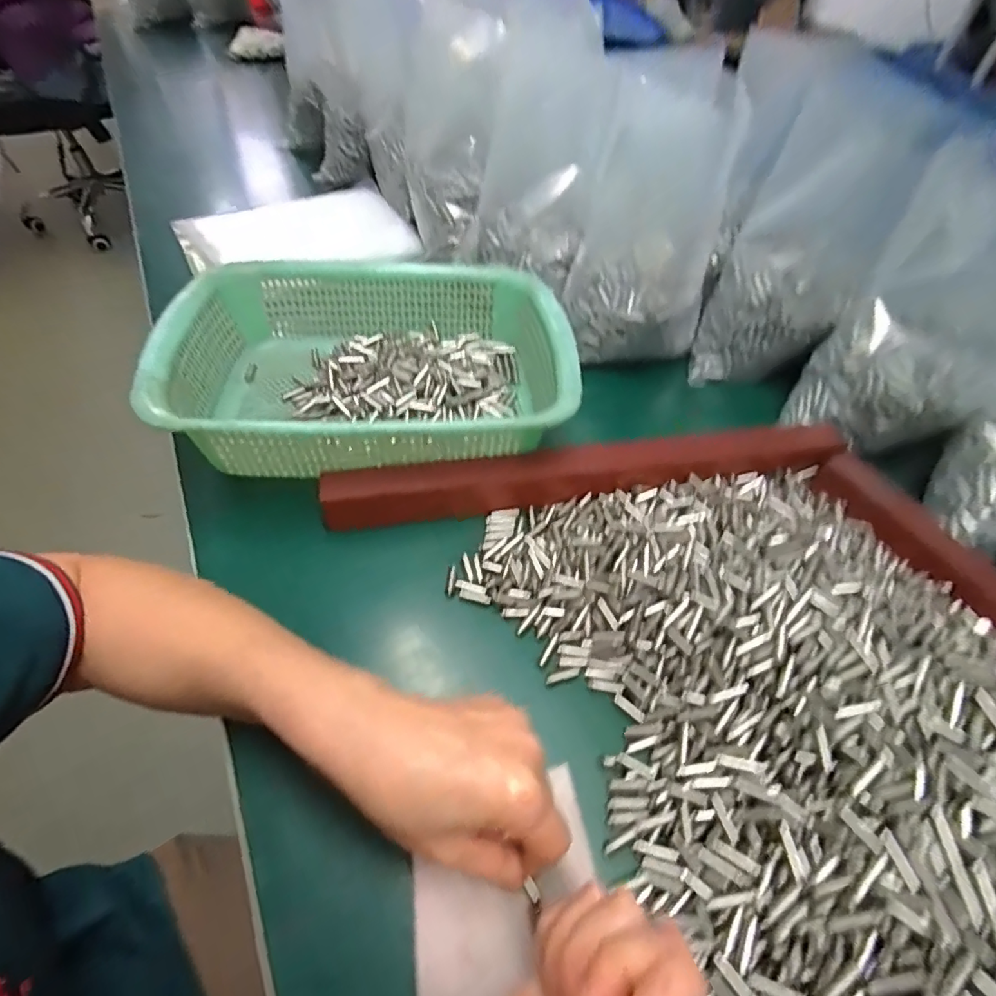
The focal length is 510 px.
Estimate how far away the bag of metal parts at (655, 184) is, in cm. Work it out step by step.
Edge pixels: (685, 48), (624, 361)
True span: about 27.8 cm
Span in pixels = sqrt((685 - 624)^2 + (361 - 48)^2) = 319 px
Distance from the camera = focal length * true span / span in pixels = 510 * 27.8 / 319 = 44.4 cm
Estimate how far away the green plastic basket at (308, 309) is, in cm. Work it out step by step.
Edge pixels: (134, 371), (581, 369)
True span: about 36.3 cm
Span in pixels = sqrt((581 - 134)^2 + (371 - 369)^2) = 447 px
Distance from the camera = focal length * true span / span in pixels = 510 * 36.3 / 447 = 41.4 cm
